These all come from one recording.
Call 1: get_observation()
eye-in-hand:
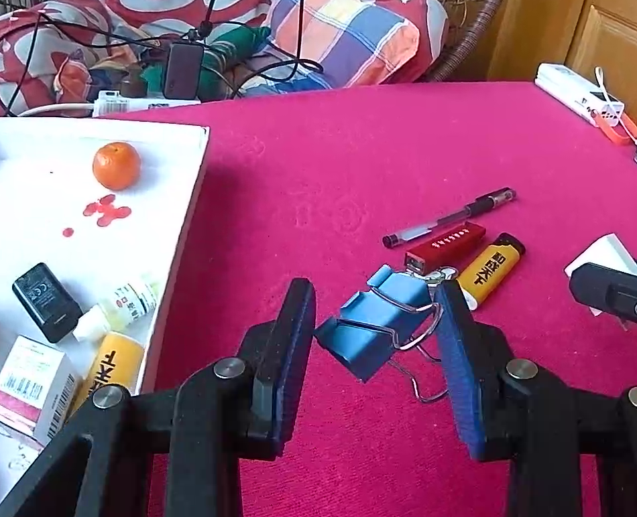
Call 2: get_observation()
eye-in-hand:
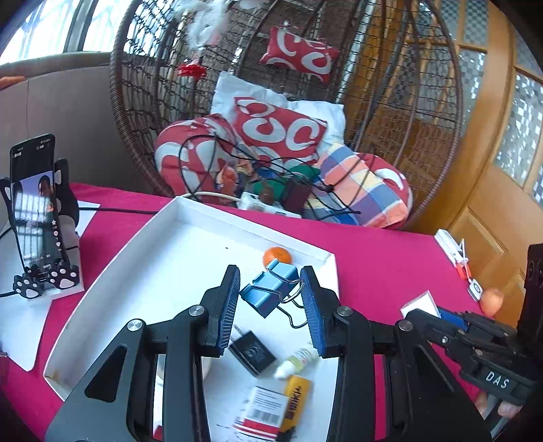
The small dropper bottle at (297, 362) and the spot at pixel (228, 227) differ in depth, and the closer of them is the small dropper bottle at (297, 362).
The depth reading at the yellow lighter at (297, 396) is 151 millimeters.
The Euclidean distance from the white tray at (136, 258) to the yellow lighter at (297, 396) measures 237 millimeters.
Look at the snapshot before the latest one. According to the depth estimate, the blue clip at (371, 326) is 117 millimeters from the camera.
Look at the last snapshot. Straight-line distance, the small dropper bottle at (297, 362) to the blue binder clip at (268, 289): 124 millimeters.
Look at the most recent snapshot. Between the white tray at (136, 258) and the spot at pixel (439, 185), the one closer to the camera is the white tray at (136, 258).
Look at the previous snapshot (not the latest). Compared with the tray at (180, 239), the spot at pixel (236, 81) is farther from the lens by 328 millimeters.
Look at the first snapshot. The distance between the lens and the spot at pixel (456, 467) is 183 millimeters.
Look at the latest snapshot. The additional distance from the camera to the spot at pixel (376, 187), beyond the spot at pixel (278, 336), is 297 millimeters.
